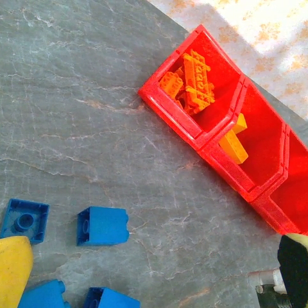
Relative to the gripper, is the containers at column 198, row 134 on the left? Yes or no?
No.
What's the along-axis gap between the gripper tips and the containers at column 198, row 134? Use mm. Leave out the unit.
269
